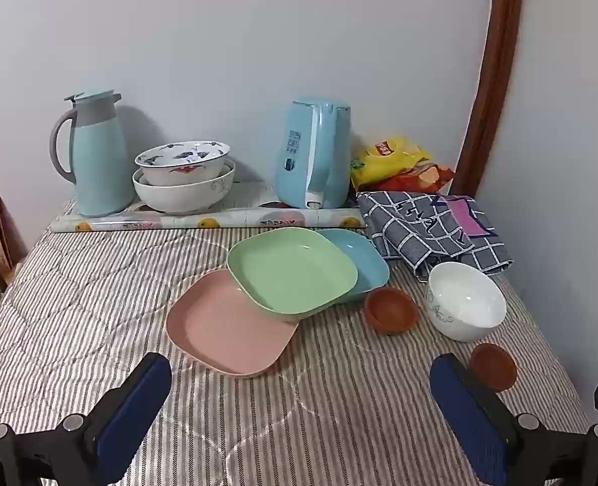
**What's the z-distance of the point at [192, 352] from the camera (inches)?**
12.6 in

**Tell me the distance between the camera and the point at [390, 458]. (in inches)**
9.5 in

**Which sits further from the lens, the point at [42, 354] or the point at [38, 260]?**
The point at [38, 260]

**What depth would a depth sensor at the camera report for the point at [490, 128] (inches)?**
25.0 in

**Estimate how far the point at [390, 458] lies from the point at [368, 102] in the physical scene. (in inches)**
26.0 in

**Compute the depth of the point at [510, 299] in camera coordinates. (in inches)**
17.7 in

